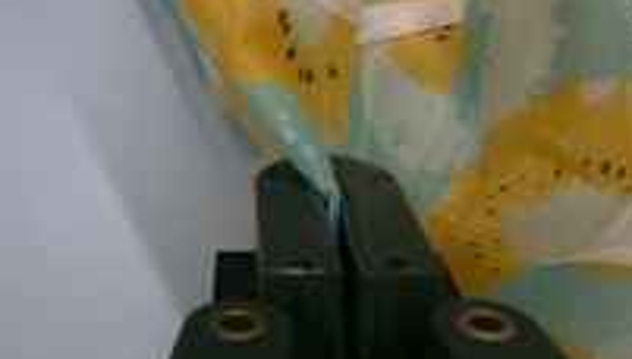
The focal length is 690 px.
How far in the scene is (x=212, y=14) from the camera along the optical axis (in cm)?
12.6

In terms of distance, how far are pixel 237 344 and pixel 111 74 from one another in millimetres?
137

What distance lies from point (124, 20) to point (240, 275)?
0.13 metres

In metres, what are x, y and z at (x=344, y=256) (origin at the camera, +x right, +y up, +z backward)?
(0.004, -0.010, -0.091)

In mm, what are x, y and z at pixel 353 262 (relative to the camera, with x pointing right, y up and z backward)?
(4, -10, -86)

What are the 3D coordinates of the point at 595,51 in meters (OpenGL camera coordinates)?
(0.046, 0.021, -0.117)

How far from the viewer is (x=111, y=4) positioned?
20.0 cm

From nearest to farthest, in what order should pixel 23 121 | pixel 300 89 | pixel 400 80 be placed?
pixel 300 89 < pixel 400 80 < pixel 23 121

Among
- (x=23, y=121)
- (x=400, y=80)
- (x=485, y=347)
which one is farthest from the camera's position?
(x=23, y=121)

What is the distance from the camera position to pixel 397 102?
0.484 ft

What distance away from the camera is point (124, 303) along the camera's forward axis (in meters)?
0.16

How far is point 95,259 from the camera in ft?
0.53

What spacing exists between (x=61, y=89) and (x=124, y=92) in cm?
1.7

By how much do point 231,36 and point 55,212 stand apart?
0.07m

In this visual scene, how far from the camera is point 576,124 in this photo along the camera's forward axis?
11.7cm

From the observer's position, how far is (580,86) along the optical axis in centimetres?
11.8

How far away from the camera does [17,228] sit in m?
0.16

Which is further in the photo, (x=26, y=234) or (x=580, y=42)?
(x=26, y=234)

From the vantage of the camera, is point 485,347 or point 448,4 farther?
point 448,4

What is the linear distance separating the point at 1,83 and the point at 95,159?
3.8cm

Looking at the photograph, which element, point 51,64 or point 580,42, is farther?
point 51,64

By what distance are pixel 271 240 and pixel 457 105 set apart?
0.07m

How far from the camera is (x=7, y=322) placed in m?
0.15
